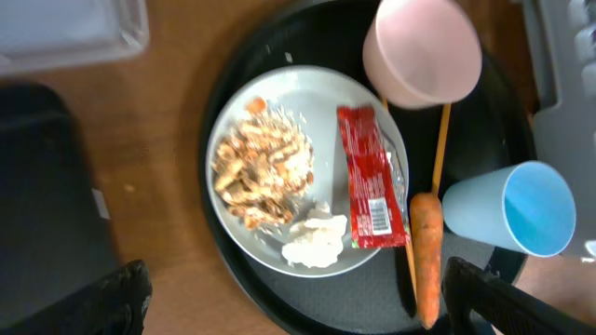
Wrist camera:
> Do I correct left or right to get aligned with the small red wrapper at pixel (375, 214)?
right
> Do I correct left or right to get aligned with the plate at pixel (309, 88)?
right
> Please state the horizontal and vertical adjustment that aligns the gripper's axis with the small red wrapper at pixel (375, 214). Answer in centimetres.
right: 7.0 centimetres, then down: 8.8 centimetres
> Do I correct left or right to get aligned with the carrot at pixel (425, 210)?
right
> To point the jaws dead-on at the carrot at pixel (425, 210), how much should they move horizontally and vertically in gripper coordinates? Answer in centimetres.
right: 12.0 centimetres, then down: 9.0 centimetres
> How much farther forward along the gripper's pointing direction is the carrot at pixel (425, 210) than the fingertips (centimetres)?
around 17.0 centimetres
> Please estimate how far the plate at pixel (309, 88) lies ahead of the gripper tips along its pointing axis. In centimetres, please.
around 22.6 centimetres
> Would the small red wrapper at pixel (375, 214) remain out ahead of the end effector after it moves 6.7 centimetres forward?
yep
